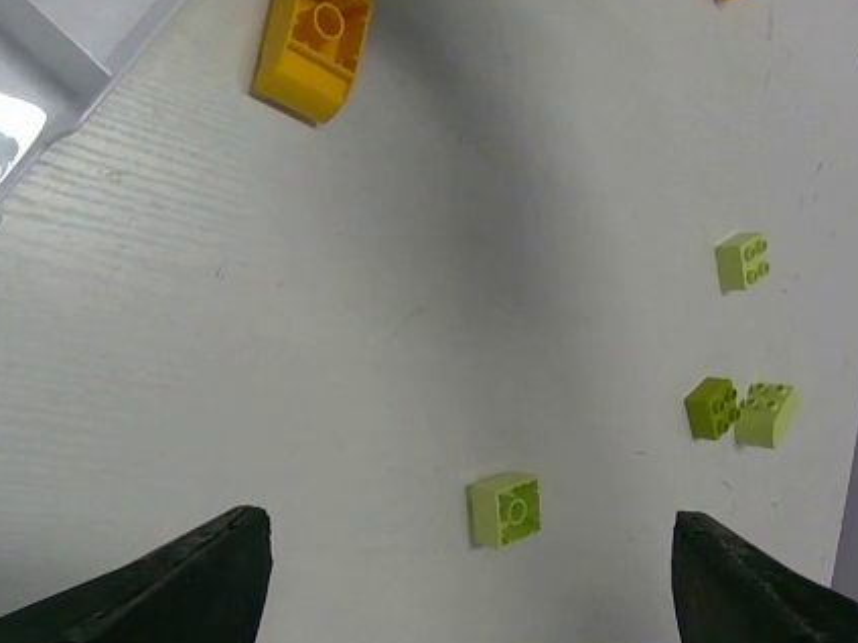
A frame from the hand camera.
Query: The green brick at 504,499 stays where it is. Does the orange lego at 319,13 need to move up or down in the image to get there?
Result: down
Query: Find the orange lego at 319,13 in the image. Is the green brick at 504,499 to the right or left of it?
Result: right
